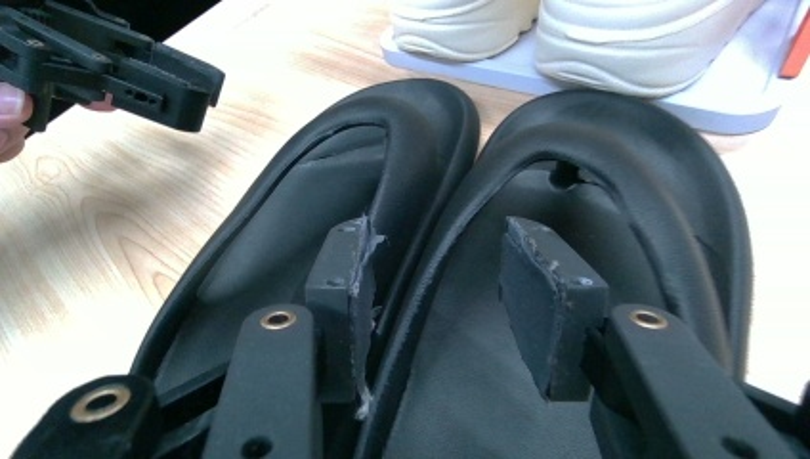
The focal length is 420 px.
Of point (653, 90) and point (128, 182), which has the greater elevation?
point (653, 90)

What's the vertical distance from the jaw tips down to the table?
around 7.4 centimeters

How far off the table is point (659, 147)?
around 2.5 centimeters

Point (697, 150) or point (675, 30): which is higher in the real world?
point (675, 30)

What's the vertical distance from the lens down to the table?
around 16.9 centimeters

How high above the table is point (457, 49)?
around 2.4 centimeters

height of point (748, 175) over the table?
around 0.0 centimeters

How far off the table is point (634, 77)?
around 3.1 centimeters

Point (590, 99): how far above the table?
around 2.5 centimeters

